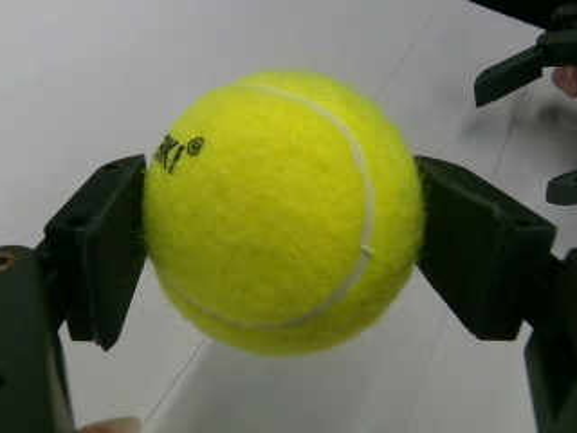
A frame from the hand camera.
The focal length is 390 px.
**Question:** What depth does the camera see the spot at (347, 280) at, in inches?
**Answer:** 2.6 inches

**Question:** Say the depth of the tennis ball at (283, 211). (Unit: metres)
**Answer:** 0.062 metres

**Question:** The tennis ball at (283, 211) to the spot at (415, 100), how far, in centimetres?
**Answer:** 26.6 centimetres

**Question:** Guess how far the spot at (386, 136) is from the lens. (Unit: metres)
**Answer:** 0.073 metres

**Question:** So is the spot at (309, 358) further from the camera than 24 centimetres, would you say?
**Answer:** No

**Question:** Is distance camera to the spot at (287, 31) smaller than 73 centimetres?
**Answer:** Yes

